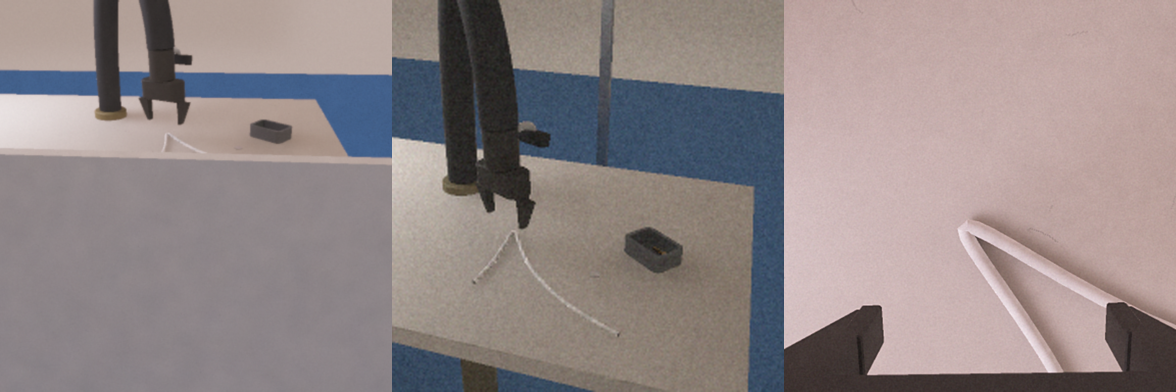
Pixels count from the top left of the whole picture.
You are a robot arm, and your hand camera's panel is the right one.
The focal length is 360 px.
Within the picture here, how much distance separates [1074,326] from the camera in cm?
17.7

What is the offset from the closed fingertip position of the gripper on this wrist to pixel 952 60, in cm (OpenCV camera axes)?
(-1.7, -10.6, 2.9)

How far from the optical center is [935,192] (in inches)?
6.62

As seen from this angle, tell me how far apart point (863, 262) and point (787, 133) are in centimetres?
6.8

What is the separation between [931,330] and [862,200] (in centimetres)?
7.1

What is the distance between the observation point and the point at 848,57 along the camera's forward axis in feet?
0.525

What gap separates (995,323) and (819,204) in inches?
3.98

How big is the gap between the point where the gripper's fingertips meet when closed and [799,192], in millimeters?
107

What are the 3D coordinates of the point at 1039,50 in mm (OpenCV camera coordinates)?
(26, -64, 158)

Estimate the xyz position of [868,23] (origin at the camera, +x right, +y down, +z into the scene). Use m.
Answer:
(-0.048, -0.074, 0.158)

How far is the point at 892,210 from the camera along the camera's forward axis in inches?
6.69

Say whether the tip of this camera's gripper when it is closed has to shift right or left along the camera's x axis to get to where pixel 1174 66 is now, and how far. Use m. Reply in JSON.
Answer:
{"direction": "right", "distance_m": 0.082}

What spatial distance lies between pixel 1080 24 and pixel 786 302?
0.187 metres

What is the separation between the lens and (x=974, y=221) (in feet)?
0.542

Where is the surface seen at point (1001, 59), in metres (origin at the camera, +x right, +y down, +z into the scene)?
(0.010, -0.060, 0.159)

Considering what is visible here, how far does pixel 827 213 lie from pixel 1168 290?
16.8cm

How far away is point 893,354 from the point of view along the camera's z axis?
0.181 metres

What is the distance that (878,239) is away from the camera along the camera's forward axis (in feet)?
0.565

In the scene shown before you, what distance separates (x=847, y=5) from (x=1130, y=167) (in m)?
0.144

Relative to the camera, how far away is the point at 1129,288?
173 millimetres

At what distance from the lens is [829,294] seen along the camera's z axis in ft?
0.580
